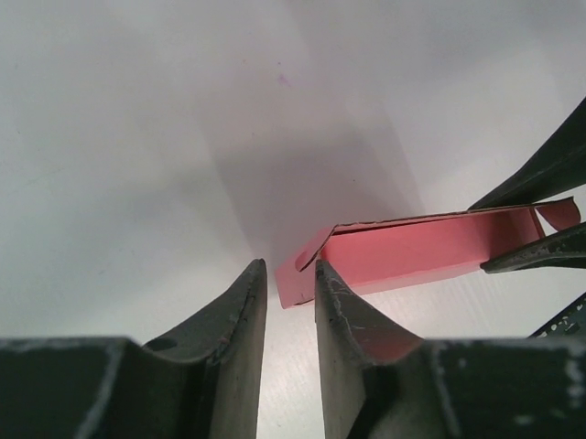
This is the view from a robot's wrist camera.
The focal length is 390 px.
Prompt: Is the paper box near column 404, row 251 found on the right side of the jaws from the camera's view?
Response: Yes.

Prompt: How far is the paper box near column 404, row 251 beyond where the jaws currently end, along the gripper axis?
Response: 0.8in.

